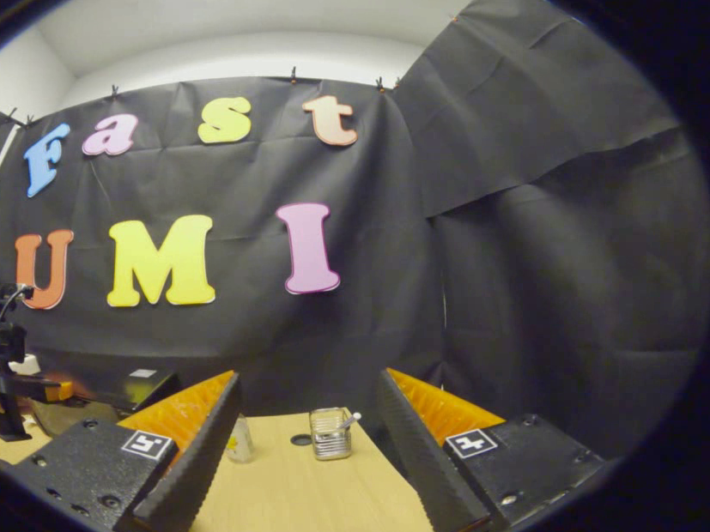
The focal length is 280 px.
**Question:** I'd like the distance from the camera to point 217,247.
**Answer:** About 71.9 centimetres

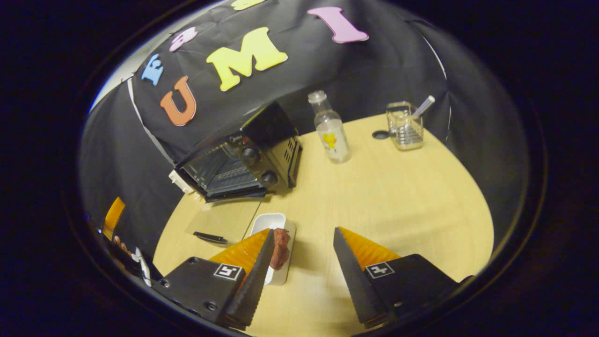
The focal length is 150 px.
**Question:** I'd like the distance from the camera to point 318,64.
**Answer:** About 43.7 centimetres

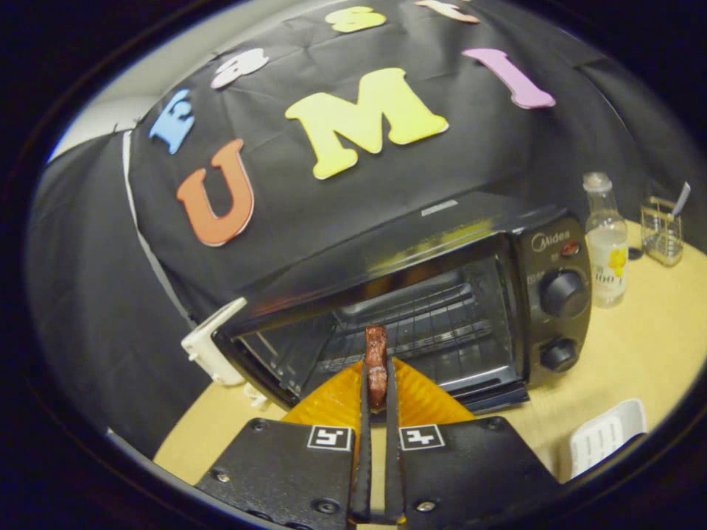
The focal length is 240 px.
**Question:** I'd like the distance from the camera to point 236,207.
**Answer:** About 57.7 centimetres

